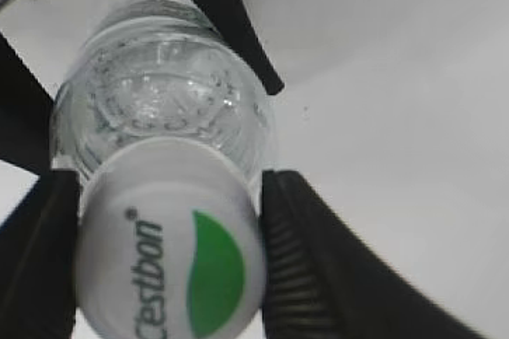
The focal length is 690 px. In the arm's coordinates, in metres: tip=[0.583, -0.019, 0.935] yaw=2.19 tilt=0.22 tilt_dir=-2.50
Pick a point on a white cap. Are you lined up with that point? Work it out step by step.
White cap: at (170, 250)
Where the gripper would land: (171, 223)
Error right in the image ~ 0.000 m
Error up in the image ~ 0.003 m
Image right, in the arm's axes = (cos(yaw), sin(yaw)) = (cos(2.19), sin(2.19)) = (-0.580, 0.814)
Image up, in the arm's axes = (-sin(yaw), cos(yaw)) = (-0.814, -0.580)
Move = error right * image right + error up * image up = 0.000 * (-0.580, 0.814) + 0.003 * (-0.814, -0.580) = (-0.002, -0.002) m
Goal = tip + move = (0.583, -0.019) + (-0.002, -0.002) = (0.581, -0.021) m
Distance to move = sqrt((-0.002)**2 + (-0.002)**2) = 0.003 m
Lined up (within 0.02 m)? 0.003 < 0.02, so yes
